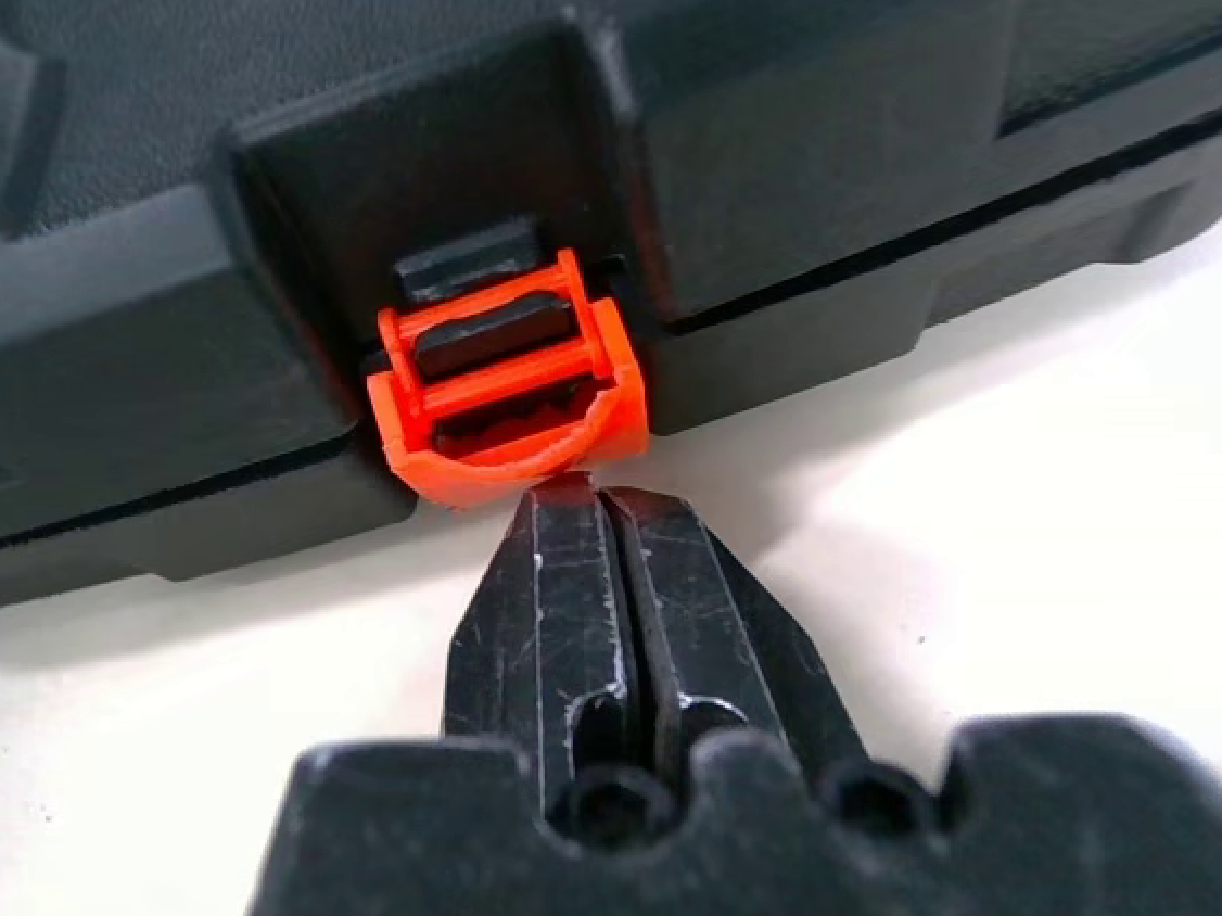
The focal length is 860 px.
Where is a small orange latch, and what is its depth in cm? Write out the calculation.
Pixel: (478, 433)
Edges: (379, 425), (628, 342)
Span in the image = √((628 − 379)² + (425 − 342)²) = 262 px
True span ≈ 2.7 cm
Depth = focal length × true span / span in the image = 860 × 2.7 / 262 = 8.9 cm
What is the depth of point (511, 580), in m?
0.077
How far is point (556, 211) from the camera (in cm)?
8.8
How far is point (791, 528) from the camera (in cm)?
10.7
